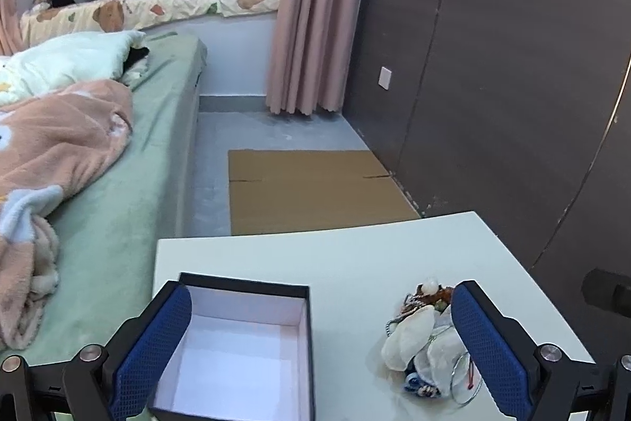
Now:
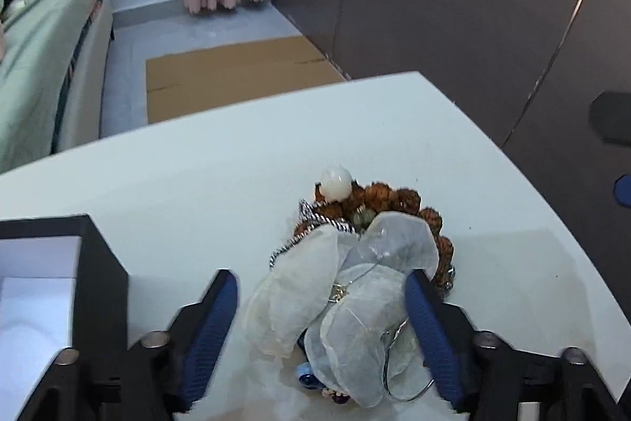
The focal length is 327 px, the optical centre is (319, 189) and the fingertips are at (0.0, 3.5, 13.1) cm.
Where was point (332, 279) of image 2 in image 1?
[430, 331]
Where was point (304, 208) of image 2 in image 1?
[409, 298]
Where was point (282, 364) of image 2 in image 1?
[393, 380]
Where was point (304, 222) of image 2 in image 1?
[410, 305]
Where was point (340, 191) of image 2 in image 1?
[432, 289]
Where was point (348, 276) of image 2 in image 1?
[436, 331]
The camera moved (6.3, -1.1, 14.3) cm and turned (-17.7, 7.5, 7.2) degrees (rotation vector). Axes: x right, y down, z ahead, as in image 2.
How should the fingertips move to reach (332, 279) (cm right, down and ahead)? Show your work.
In image 1: (430, 331)
Lens distortion: too large to triangulate
Estimated depth ≈ 13.1 cm
Right of the camera = (x - centre x) × depth / focal length = (332 - 319) × 13.1 / 327 = 0.5 cm
Down from the camera = (y - centre y) × depth / focal length = (279 - 189) × 13.1 / 327 = 3.6 cm
Offset = (right, down, depth) - fingertips = (0.5, 3.6, 13.1) - (0.0, 3.5, 13.1) = (0.5, 0.1, 0.0) cm
Would closing now pinch that exact spot? yes
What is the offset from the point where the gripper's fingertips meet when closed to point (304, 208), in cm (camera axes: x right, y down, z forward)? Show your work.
In image 1: (409, 298)
Lens distortion: too large to triangulate
Estimated depth ≈ 17.6 cm
Right of the camera = (x - centre x) × depth / focal length = (304 - 319) × 17.6 / 327 = -0.8 cm
Down from the camera = (y - centre y) × depth / focal length = (208 - 189) × 17.6 / 327 = 1.0 cm
Offset = (right, down, depth) - fingertips = (-0.8, 1.0, 17.6) - (0.0, 3.5, 13.1) = (-0.8, -2.5, 4.5) cm
Would closing now pinch that exact spot? no
